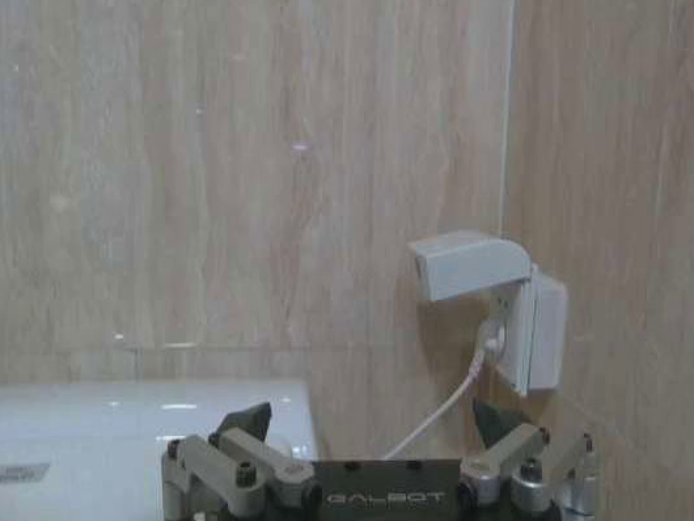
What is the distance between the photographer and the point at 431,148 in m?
0.517

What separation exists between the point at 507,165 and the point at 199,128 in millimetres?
370

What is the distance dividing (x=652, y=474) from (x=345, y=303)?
1.089 feet

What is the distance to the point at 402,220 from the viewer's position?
0.518 meters

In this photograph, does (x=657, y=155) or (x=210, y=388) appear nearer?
(x=657, y=155)

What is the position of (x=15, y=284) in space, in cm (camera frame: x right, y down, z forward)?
(-39.2, 2.2, 51.0)

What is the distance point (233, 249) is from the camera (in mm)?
525

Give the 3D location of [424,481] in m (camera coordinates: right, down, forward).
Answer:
(0.025, 0.052, 0.131)

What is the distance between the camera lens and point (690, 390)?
0.310m

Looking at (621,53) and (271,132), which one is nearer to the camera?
(621,53)

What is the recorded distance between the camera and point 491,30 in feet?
1.723

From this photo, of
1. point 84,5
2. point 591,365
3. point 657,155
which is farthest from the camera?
point 84,5

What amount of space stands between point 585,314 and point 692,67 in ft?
0.610

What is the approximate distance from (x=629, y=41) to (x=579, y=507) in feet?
1.198

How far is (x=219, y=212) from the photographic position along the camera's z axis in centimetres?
51.6

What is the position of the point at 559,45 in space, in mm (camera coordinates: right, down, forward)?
(244, -185, 488)

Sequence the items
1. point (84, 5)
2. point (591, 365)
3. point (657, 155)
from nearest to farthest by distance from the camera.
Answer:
point (657, 155)
point (591, 365)
point (84, 5)

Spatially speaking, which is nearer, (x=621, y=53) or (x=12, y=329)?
(x=621, y=53)

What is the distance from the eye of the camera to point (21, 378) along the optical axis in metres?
0.515

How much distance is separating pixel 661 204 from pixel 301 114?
36.2cm

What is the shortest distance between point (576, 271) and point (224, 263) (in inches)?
15.86

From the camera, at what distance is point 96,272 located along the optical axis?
1.701 ft

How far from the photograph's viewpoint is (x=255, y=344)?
538mm
